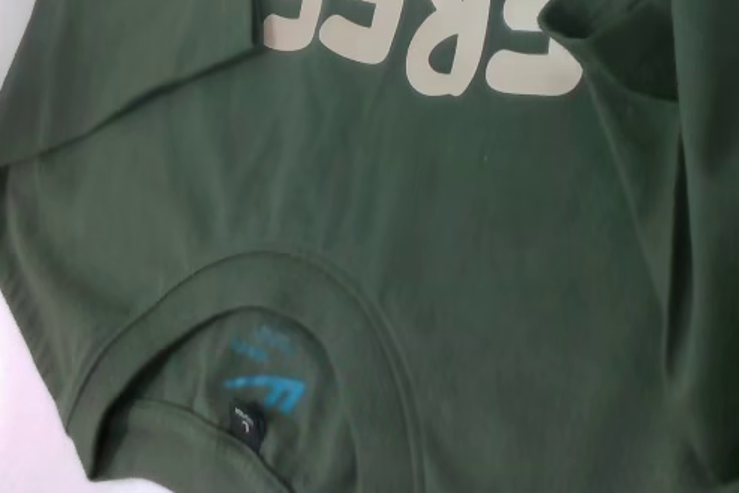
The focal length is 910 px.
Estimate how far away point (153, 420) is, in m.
0.347
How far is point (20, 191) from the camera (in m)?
0.446
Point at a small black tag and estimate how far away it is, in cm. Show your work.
Position in the image: (248, 424)
Edges: (246, 443), (249, 403)
Span in the image = √((249 - 246)² + (443 - 403)²) = 40 px
True span ≈ 1.3 cm
Depth = focal length · true span / span in the image = 910 · 1.3 / 40 = 29.6 cm
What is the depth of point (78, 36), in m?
0.445
